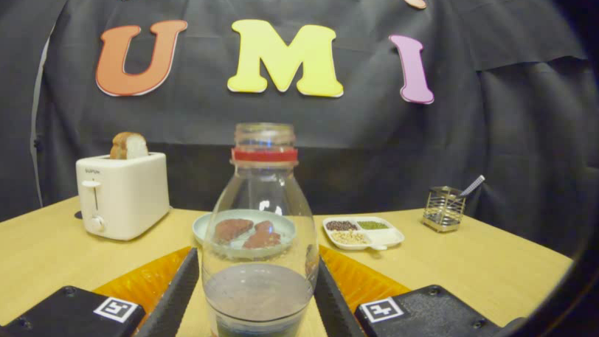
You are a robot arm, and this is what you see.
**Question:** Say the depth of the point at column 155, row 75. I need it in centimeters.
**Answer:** 57.5 cm

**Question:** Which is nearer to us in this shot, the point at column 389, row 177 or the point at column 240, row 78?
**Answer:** the point at column 240, row 78

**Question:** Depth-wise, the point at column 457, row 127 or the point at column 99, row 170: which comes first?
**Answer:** the point at column 99, row 170

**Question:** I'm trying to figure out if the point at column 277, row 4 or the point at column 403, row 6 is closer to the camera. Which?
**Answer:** the point at column 277, row 4

